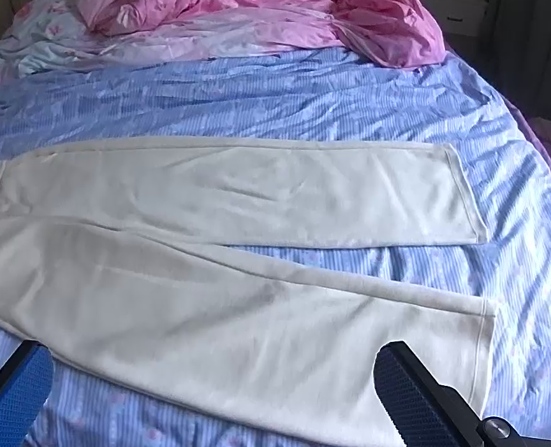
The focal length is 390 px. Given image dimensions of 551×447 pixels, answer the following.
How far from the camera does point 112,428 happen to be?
1.387 feet

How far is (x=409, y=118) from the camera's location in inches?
31.05

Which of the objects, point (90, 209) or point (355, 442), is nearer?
point (355, 442)

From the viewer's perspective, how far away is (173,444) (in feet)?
1.392

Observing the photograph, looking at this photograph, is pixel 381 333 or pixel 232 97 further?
pixel 232 97

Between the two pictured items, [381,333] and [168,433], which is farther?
[381,333]

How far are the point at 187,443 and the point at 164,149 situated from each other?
0.512 metres

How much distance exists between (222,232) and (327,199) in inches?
7.13

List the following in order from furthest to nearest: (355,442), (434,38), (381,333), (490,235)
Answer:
(434,38) → (490,235) → (381,333) → (355,442)

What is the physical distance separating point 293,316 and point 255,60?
651 mm

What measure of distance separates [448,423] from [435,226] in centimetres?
58.5

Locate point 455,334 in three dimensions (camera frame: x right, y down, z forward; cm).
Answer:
(25.7, 15.2, 49.4)

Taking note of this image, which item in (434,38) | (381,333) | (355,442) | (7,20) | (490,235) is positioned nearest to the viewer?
(355,442)

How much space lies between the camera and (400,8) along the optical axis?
85.1cm

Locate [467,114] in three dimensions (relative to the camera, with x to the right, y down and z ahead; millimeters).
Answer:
(454, -246, 809)

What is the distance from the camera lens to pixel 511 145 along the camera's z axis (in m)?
0.744

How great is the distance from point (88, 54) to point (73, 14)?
29.4cm

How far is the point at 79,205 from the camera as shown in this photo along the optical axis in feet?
2.015

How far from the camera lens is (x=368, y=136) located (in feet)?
2.451

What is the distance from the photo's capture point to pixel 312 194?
25.62 inches

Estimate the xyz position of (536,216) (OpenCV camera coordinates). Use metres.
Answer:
(0.499, -0.014, 0.624)

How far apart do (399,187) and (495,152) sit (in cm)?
27.5

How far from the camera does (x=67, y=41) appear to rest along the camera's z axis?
3.241 feet
